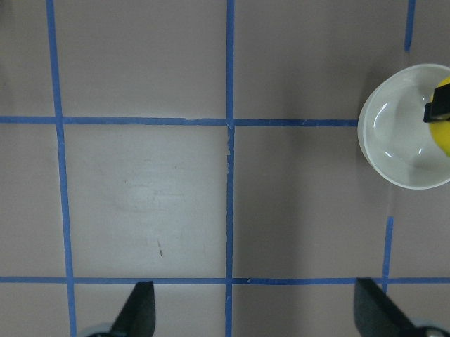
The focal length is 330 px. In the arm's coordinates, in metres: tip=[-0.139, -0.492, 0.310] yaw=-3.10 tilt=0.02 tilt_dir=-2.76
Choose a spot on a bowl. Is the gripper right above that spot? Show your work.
Bowl: at (397, 144)
Where the gripper would land: (232, 186)
Gap right in the picture: about 0.237 m
Gap up in the picture: about 0.057 m
Picture right, in the arm's axes = (cos(yaw), sin(yaw)) = (cos(-3.10), sin(-3.10)) = (-0.999, -0.042)
Picture up, in the arm's axes = (-sin(yaw), cos(yaw)) = (0.042, -0.999)
Move = gap right * picture right + gap up * picture up = 0.237 * (-0.999, -0.042) + 0.057 * (0.042, -0.999) = (-0.234, -0.067) m
Goal = tip + move = (-0.139, -0.492) + (-0.234, -0.067) = (-0.373, -0.559) m
Distance to move = sqrt((-0.234)^2 + (-0.067)^2) = 0.243 m
Lined up (within 0.02 m)? 0.243 >= 0.02, so no
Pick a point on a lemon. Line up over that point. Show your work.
Lemon: at (436, 130)
Where the gripper would land: (232, 186)
Gap right in the picture: about 0.220 m
Gap up in the picture: about 0.075 m
Picture right, in the arm's axes = (cos(yaw), sin(yaw)) = (cos(-3.10), sin(-3.10)) = (-0.999, -0.042)
Picture up, in the arm's axes = (-sin(yaw), cos(yaw)) = (0.042, -0.999)
Move = gap right * picture right + gap up * picture up = 0.220 * (-0.999, -0.042) + 0.075 * (0.042, -0.999) = (-0.217, -0.084) m
Goal = tip + move = (-0.139, -0.492) + (-0.217, -0.084) = (-0.356, -0.576) m
Distance to move = sqrt((-0.217)^2 + (-0.084)^2) = 0.233 m
Lined up to begin with (within 0.02 m)? 0.233 >= 0.02, so no
